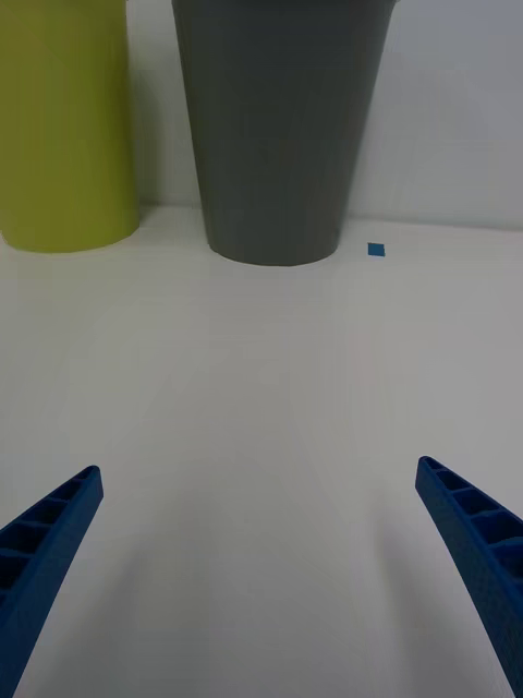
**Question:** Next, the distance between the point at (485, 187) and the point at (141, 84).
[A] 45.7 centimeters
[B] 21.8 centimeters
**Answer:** A

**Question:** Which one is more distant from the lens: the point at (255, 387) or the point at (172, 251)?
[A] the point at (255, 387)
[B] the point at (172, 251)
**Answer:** B

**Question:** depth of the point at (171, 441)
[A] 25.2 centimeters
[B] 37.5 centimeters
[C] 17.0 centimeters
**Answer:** A

